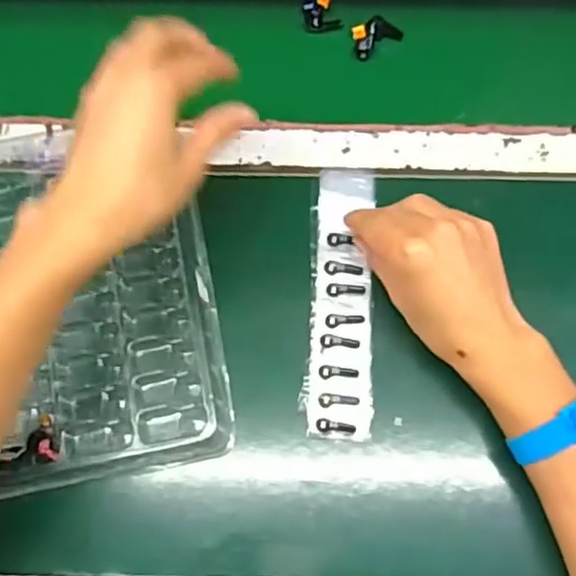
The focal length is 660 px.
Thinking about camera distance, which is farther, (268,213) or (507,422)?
(268,213)

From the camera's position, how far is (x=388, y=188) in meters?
0.513

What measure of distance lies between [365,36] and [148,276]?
0.869ft

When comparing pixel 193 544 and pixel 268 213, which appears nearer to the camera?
pixel 193 544

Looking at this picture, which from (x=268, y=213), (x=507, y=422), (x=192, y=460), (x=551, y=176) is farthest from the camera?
(x=268, y=213)

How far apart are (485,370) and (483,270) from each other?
2.44 inches

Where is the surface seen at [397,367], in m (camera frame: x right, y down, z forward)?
(0.077, 0.057, 0.458)

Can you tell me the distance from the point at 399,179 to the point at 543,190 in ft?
0.361

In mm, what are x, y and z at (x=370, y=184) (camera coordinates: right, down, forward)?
(63, -75, 508)

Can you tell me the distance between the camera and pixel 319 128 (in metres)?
0.536

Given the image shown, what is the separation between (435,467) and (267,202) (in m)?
0.289

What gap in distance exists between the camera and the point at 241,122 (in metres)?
0.439

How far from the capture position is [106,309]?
1.567 ft

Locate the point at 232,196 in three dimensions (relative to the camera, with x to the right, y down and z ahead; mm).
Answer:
(-47, -78, 607)

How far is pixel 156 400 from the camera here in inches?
17.56

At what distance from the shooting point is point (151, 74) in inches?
15.76

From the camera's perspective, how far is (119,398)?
0.454 metres

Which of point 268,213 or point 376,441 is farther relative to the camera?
point 268,213

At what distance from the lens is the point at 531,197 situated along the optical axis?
503 millimetres

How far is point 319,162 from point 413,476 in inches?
9.79

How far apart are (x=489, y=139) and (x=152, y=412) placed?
32.4 cm

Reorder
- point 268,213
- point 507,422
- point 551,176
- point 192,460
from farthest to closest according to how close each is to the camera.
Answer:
point 268,213, point 551,176, point 192,460, point 507,422

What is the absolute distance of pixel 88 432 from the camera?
442 mm
